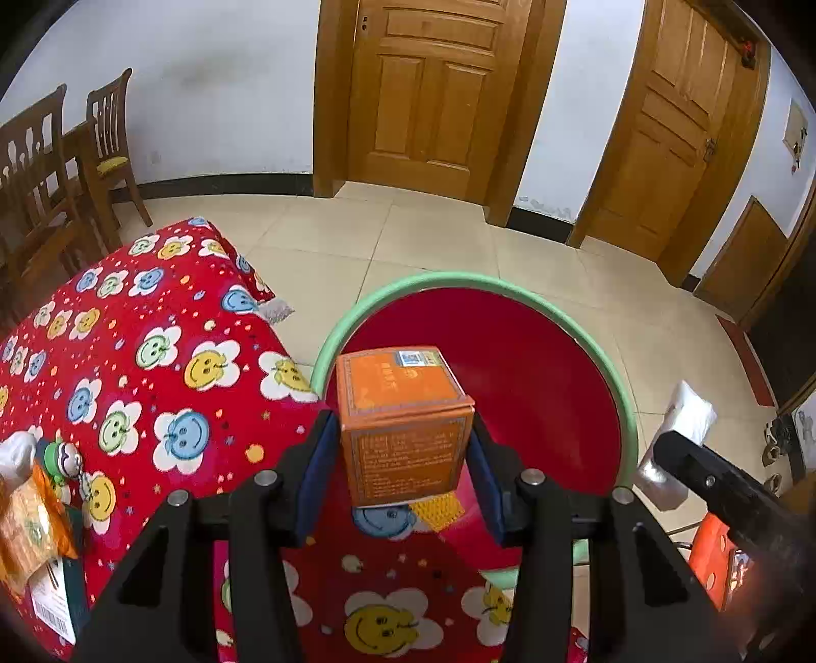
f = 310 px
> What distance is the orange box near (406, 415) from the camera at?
3.7 in
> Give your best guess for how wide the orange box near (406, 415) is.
1.7 in
